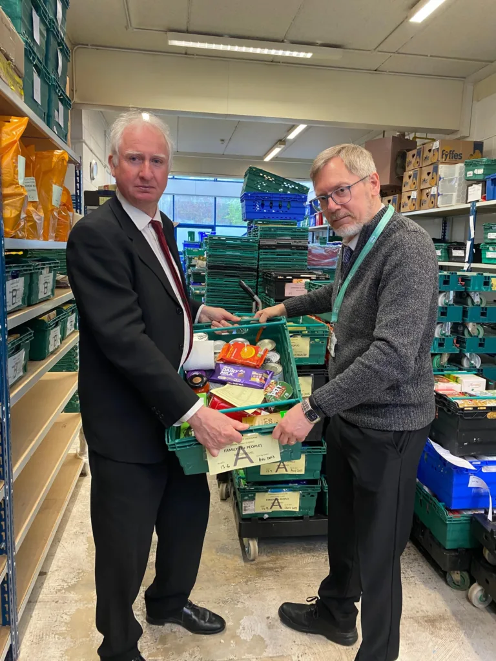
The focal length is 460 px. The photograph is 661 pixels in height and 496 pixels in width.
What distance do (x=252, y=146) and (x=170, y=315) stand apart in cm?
936

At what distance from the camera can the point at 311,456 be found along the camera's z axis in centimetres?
247

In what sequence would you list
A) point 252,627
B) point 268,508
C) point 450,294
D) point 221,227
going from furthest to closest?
point 221,227
point 450,294
point 268,508
point 252,627

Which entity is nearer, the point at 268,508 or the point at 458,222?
the point at 268,508

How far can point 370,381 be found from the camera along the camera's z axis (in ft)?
4.45

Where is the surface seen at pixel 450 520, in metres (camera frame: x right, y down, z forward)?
(0.96, 0.90, 2.17)

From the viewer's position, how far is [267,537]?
2562mm

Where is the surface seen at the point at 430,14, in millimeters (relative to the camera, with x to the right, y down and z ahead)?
(1703, -2951, 4281)

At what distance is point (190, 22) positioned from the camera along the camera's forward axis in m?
4.62

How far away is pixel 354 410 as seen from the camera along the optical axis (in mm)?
1575

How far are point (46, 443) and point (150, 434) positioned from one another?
5.16ft

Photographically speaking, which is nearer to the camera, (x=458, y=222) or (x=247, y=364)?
(x=247, y=364)

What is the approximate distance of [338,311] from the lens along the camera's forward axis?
1.64 meters

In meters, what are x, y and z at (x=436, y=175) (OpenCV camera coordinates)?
(2.05, -1.68, 4.98)

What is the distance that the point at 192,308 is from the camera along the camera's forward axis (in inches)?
81.9

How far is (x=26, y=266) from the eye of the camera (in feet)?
6.29

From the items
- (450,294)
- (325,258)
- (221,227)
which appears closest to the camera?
(450,294)

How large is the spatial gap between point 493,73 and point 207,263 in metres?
4.63

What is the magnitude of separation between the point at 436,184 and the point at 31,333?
4509mm

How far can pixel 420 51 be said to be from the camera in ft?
16.9

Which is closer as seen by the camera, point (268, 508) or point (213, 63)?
point (268, 508)

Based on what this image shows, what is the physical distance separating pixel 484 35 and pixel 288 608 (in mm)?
5452

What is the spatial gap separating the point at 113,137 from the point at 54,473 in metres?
1.73
